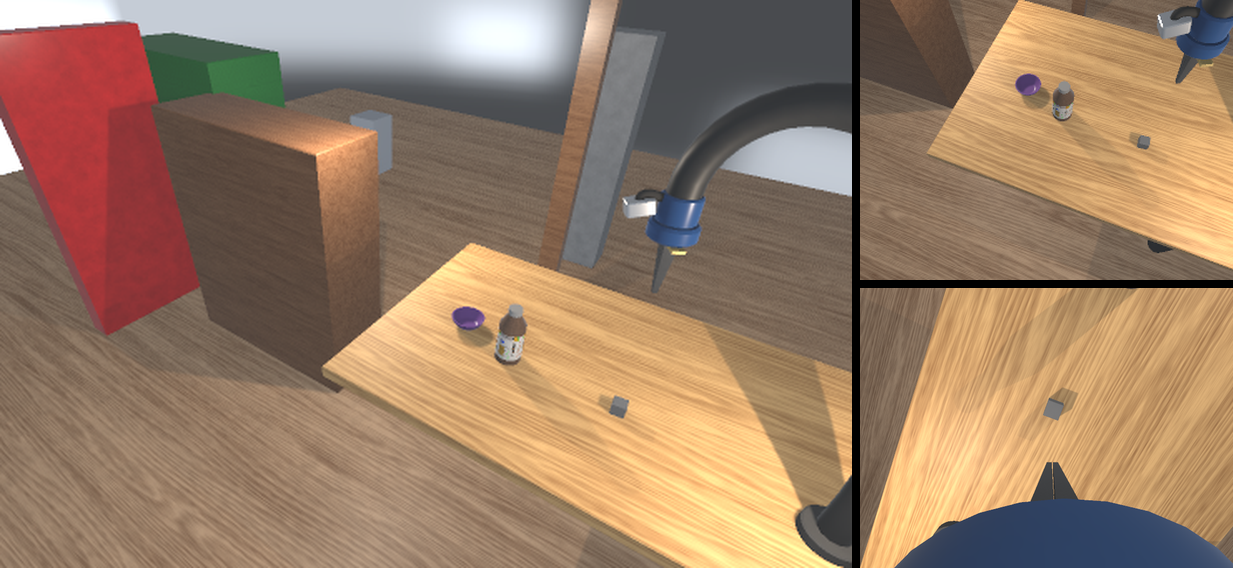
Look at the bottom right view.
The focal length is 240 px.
How far apart, point to point, are the surface at (x=1154, y=410) and the block at (x=1053, y=409)? -> 17.6cm.
I want to know how far the surface at (x=1084, y=310) is from the surface at (x=1152, y=341). -> 12.1cm.
How far from the camera would you say the block at (x=1053, y=409) is? -> 39.2cm.
